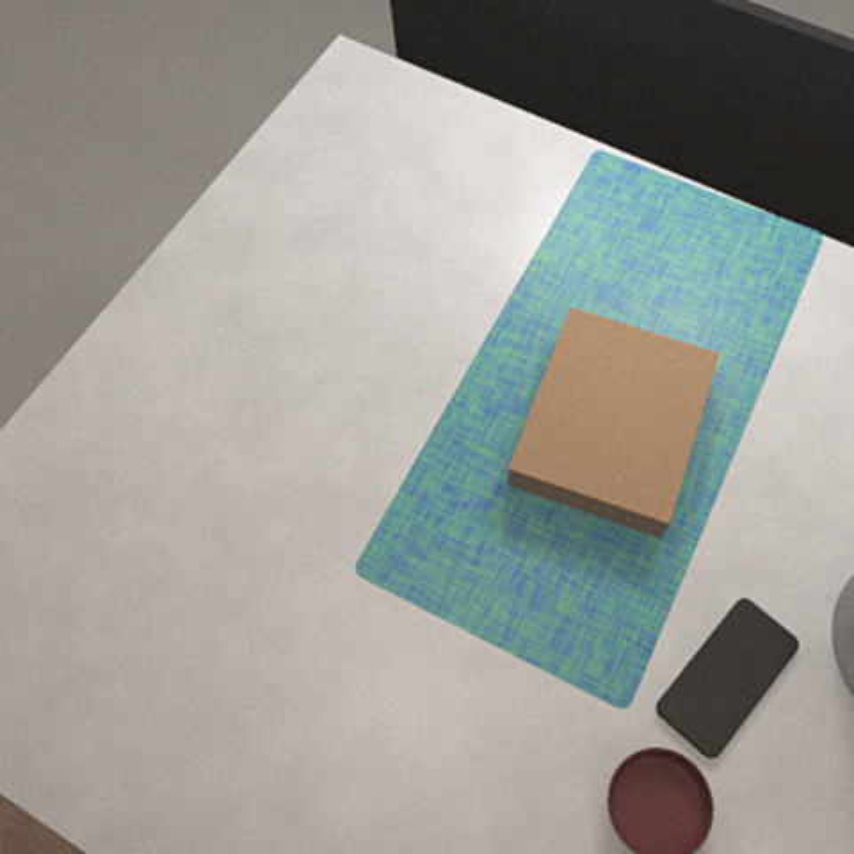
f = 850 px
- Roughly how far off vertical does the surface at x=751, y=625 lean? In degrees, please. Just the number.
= 90
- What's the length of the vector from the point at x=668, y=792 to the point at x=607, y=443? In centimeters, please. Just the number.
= 34.2
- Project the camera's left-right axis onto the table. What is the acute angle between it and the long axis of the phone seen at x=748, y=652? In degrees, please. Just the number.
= 46
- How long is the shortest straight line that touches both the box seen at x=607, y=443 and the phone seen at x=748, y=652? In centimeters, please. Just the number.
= 9.9
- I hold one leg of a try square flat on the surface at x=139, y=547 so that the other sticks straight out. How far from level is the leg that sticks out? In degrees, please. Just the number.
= 90
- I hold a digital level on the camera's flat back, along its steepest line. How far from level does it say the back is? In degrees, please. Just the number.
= 24
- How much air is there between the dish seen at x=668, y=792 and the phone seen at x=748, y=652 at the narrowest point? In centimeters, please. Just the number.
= 1.8
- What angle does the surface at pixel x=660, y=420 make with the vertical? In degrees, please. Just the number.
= 90
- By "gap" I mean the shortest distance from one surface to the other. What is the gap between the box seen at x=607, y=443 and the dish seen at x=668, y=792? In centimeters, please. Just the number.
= 21.1
